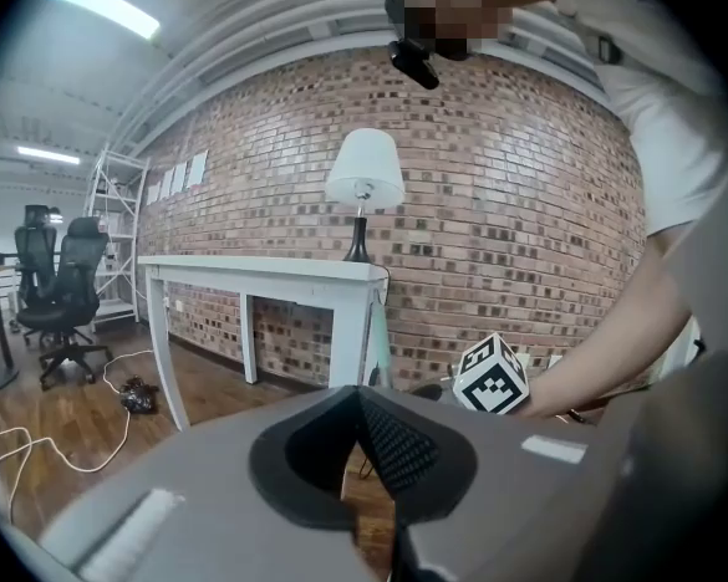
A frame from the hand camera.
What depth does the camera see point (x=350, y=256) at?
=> 48.3 cm.
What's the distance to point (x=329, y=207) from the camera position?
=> 87.5 cm.
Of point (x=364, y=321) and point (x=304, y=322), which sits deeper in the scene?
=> Point (x=304, y=322).
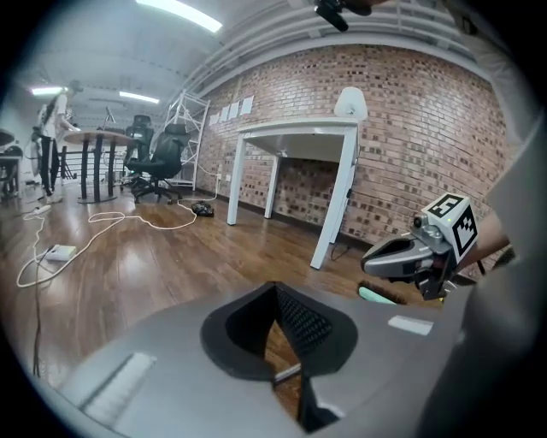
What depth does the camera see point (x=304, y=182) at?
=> 121.5 cm.
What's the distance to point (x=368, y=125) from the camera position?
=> 81.9 cm.
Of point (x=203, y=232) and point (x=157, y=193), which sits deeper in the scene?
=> Point (x=157, y=193).
